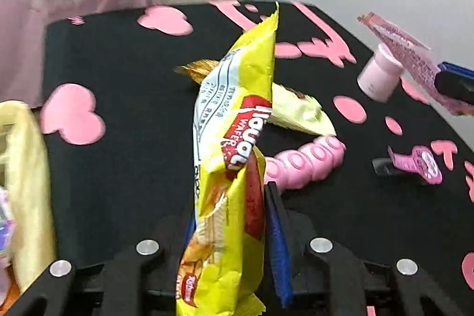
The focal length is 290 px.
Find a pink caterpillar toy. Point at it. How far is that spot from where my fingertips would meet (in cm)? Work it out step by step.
Where the fingertips would meet: pixel (229, 199), depth ≈ 13.1 cm
Pink caterpillar toy: pixel (308, 161), depth ≈ 23.1 cm
Forward = object depth - fingertip depth = 23.1 - 13.1 = 10.0 cm
Right of the fingertips ≈ 6.5 cm
Down from the fingertips ≈ -0.5 cm
Total distance = √(forward² + right² + down²) = √(10.0² + 6.5² + (-0.5)²) = 11.9 cm
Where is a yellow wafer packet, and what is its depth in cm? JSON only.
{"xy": [229, 163], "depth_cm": 7.6}
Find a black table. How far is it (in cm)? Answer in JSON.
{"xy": [122, 60], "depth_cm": 31.3}
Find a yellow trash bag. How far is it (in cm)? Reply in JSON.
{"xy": [19, 149], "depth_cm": 18.7}
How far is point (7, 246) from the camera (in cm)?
14.2
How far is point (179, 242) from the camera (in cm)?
7.6
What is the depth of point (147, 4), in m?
0.487
